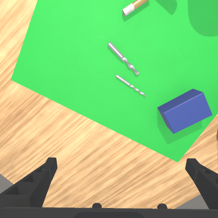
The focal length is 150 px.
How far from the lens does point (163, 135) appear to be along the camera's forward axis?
32.0 cm

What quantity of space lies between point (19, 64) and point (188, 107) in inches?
11.98

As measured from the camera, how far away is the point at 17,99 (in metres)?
0.294

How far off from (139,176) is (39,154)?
227 mm

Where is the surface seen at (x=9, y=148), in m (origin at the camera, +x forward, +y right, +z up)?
(0.327, -0.214, -0.085)

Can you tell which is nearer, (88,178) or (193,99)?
(193,99)

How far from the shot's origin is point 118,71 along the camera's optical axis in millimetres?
280

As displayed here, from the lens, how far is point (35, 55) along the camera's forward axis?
0.883 feet

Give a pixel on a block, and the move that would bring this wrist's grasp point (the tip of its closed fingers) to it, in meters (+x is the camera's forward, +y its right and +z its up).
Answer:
(185, 110), offset (0.135, 0.119, 0.044)

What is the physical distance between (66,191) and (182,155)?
27.8 centimetres

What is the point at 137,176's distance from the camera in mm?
352

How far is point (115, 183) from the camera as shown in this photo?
35.7 centimetres

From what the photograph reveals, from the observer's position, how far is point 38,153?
33.1 cm

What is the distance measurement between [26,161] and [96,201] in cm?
19.1

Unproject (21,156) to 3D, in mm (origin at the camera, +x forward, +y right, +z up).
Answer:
(333, -191, -105)

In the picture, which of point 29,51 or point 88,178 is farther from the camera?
point 88,178

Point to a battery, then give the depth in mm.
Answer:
(133, 6), 240 mm

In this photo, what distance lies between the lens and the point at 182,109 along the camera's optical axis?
0.874ft
